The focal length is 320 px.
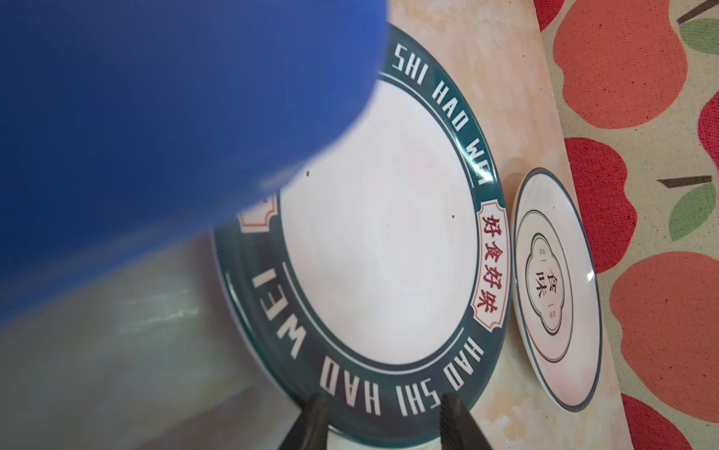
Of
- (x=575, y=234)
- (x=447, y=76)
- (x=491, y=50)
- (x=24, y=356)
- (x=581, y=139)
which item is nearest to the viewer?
(x=24, y=356)

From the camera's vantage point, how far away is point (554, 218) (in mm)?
291

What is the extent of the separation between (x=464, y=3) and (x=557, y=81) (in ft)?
0.87

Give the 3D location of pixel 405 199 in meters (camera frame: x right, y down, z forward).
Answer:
(0.025, -0.013, 0.167)

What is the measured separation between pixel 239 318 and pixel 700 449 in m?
0.56

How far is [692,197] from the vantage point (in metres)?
0.34

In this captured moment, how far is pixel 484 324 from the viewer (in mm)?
179

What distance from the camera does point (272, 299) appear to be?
107 mm

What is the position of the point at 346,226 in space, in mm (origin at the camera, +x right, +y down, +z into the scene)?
(-5, 0, 141)

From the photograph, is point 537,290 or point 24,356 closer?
point 24,356

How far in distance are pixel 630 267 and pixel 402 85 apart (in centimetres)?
41.3

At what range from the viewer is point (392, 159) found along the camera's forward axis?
0.544ft

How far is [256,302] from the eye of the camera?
0.10 metres

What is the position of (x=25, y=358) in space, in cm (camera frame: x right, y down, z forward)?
(-7.8, 2.9, 8.2)

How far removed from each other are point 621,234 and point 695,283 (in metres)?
0.09

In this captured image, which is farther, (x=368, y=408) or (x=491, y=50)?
(x=491, y=50)

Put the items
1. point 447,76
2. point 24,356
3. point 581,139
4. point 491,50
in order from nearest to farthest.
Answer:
point 24,356
point 447,76
point 491,50
point 581,139

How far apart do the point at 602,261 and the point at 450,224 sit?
36.5 centimetres

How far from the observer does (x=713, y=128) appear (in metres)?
0.32

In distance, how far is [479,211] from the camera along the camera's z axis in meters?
0.20

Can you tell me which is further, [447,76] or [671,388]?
[671,388]

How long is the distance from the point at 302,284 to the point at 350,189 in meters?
0.05

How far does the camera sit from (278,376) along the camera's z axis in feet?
0.32
